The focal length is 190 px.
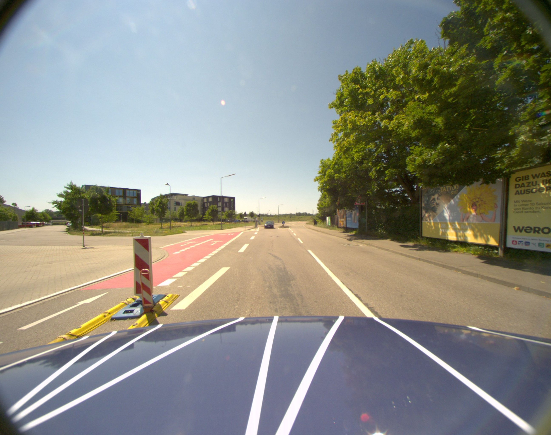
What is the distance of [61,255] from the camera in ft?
33.4

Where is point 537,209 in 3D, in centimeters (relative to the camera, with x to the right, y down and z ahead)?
(790, -31, 585)

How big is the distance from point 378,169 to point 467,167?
243 inches

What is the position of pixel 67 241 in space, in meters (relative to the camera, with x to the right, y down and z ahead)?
(-18.32, 1.94, 16.92)

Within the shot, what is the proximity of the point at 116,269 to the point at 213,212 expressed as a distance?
2244 inches

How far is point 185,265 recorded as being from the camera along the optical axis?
299 inches

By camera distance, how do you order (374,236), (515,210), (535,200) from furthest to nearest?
(374,236)
(515,210)
(535,200)

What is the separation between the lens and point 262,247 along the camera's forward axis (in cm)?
1156

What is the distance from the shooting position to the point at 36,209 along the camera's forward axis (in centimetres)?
7739

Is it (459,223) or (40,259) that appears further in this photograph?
(40,259)

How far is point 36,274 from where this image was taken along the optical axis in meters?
6.72

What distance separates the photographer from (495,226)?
22.9 ft

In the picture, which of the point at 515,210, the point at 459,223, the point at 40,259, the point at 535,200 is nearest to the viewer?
the point at 535,200

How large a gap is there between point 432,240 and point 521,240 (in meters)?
3.60

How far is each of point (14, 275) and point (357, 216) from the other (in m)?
21.2

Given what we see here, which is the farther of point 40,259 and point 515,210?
point 40,259

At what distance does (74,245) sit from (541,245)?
24.8 m

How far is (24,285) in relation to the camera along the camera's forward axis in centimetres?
542

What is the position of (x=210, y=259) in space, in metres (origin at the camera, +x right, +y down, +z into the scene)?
(-2.95, 1.77, 8.58)

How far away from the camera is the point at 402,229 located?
39.9 ft

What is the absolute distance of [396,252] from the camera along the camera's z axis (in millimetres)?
9280

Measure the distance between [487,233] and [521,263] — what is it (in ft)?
4.55

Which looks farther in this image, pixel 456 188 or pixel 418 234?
pixel 418 234
